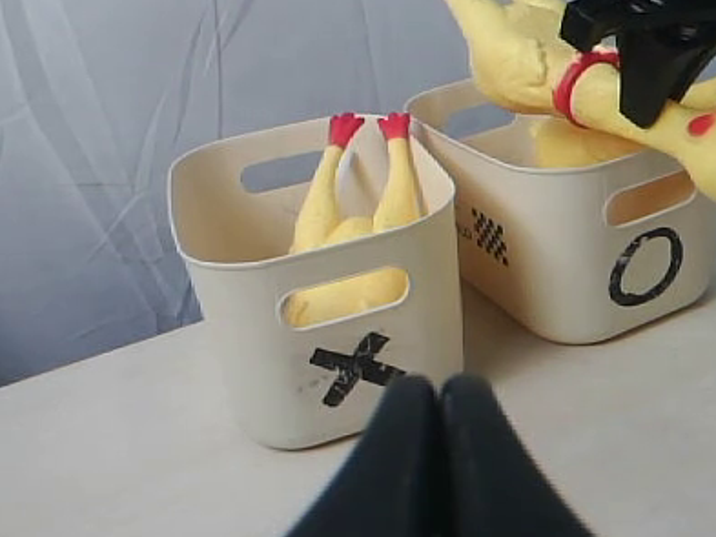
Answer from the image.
Tell me how far into the scene pixel (574, 73) sits, measured from the camera.
[a] 54.8 cm [b] 33.7 cm
a
Pixel (102, 204) and pixel (711, 461): which is further from the camera?
[a] pixel (711, 461) [b] pixel (102, 204)
b
Given pixel (523, 403) and pixel (184, 26), return the one closer to the camera.
[a] pixel (523, 403) [b] pixel (184, 26)
a
Pixel (246, 536) — depth?
[a] 20.3 cm [b] 32.9 cm [c] 86.3 cm [d] 53.3 cm
d
Please determine how far apart pixel (246, 536) and pixel (102, 204) are.
[a] 73.9 cm [b] 42.6 cm [c] 14.2 cm [d] 24.6 cm
b
Measure pixel (252, 452) to pixel (523, 403), straight line.
[a] 17.9 cm [b] 32.2 cm
a
What depth would a depth sensor at the camera report for pixel (252, 452)?
[a] 99.8 cm [b] 59.8 cm
b
How long would a straight line from pixel (184, 26) to pixel (711, 461) be?
[a] 5.8 cm [b] 56.4 cm [c] 12.3 cm [d] 26.4 cm
b
